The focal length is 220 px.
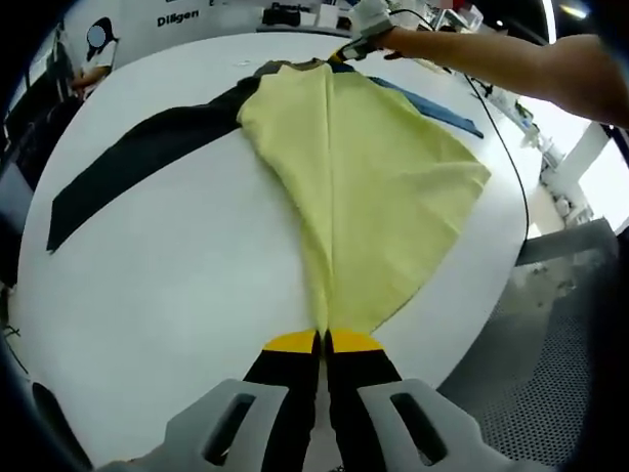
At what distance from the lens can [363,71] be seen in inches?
16.62

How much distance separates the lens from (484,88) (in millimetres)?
1154

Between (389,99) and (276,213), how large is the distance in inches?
10.60

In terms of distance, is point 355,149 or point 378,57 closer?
point 355,149

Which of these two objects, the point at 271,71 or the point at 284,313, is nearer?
the point at 284,313

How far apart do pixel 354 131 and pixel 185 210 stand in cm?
19.9

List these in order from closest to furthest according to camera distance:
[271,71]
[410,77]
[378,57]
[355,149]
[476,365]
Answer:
1. [476,365]
2. [355,149]
3. [271,71]
4. [410,77]
5. [378,57]

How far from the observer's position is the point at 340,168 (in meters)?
0.190

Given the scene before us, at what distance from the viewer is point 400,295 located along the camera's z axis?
14.4 centimetres

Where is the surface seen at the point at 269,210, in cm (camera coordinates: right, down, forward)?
(-3.4, -1.9, 16.3)

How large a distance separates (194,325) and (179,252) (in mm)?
52

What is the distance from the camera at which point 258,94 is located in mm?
210

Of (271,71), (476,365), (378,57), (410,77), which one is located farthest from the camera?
(378,57)

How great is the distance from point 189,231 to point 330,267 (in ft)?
0.348

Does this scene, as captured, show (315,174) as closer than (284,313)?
No

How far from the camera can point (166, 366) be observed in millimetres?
94

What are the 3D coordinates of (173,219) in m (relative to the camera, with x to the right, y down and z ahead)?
(-0.110, -0.012, 0.144)

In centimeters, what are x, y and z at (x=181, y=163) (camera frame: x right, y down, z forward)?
(-12.9, -6.9, 17.3)

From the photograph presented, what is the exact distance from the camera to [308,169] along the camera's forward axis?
0.174 m

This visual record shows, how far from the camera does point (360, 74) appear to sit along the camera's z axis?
31.8cm

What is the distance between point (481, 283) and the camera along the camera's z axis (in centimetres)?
16.3

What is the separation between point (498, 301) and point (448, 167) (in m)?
0.177

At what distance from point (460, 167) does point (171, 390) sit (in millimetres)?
382
